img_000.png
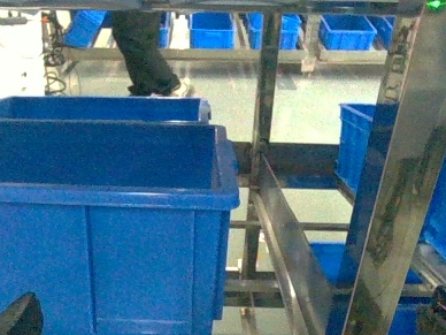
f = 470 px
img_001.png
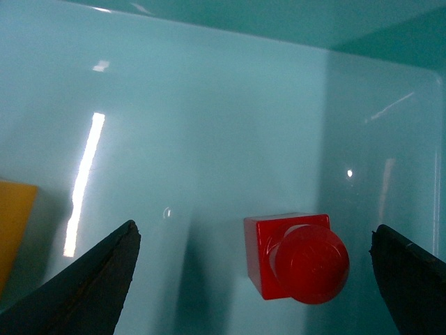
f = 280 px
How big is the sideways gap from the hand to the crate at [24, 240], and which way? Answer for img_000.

Probably 0.168 meters to the left.

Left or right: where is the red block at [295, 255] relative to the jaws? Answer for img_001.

From what I can see, right.

